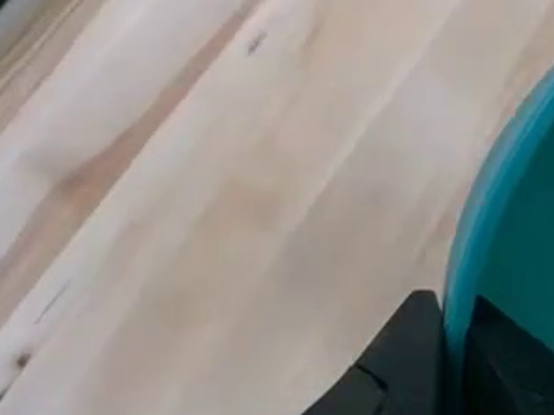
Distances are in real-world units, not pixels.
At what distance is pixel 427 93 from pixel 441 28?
0.041m

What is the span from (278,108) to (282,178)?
0.039 m

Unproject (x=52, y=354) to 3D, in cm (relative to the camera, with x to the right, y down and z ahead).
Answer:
(-10.8, 7.3, 32.3)

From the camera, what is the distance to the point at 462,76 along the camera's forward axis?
0.343 metres

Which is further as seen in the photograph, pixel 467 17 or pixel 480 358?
pixel 467 17

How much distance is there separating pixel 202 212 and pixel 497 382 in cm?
27.3

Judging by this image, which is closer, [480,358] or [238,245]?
[480,358]

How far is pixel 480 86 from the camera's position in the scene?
13.52 inches

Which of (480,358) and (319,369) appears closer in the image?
(480,358)

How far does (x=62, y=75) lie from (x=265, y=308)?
0.159 metres

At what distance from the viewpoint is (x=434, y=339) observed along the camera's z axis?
0.081 m

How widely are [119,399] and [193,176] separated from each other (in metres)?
0.119

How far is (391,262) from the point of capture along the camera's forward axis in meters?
0.332

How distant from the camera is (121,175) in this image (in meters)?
0.332

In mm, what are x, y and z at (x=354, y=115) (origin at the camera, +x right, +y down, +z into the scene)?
(45, -52, 339)

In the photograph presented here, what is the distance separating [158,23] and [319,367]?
0.668 feet

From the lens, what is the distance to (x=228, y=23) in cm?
34.1

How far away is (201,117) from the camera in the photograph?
0.336 m

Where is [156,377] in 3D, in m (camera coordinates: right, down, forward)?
(-0.060, 0.087, 0.324)

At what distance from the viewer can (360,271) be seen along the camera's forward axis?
33.1 cm

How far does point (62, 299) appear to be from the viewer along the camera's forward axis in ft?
1.068
